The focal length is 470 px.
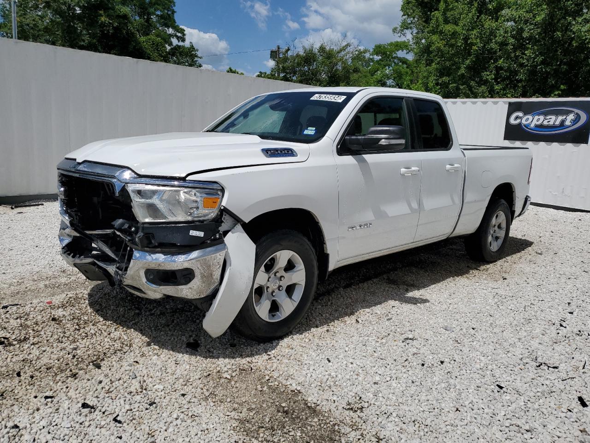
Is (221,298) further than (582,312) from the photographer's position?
No

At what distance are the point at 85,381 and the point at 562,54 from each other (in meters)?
21.3

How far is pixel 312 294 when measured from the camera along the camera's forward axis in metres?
3.64

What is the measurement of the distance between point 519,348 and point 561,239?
16.5 ft

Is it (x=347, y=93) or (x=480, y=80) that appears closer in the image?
(x=347, y=93)

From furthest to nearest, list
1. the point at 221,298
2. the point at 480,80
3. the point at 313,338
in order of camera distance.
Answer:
the point at 480,80
the point at 313,338
the point at 221,298

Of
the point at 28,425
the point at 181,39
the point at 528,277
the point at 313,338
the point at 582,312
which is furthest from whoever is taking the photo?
the point at 181,39

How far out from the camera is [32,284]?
4.48 metres

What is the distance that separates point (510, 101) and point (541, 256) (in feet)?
20.4

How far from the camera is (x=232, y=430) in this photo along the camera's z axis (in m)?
2.55

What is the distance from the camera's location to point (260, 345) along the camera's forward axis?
3.49 m

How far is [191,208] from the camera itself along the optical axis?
2912 mm

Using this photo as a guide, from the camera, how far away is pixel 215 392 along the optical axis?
2895mm

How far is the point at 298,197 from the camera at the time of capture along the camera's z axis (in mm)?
3400

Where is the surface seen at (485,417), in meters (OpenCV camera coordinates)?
(1.13, 1.16, 2.79)

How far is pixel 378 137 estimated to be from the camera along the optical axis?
3768 millimetres

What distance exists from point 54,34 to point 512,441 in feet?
107

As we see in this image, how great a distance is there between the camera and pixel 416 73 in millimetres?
31891

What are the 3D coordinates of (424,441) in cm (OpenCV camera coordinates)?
(70, 119, 255)

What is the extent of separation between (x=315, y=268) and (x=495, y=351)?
5.02 ft

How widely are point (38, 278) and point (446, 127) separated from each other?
448cm

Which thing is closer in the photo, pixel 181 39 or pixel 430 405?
pixel 430 405

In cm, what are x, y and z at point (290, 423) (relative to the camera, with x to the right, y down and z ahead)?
(-2, 114, 266)
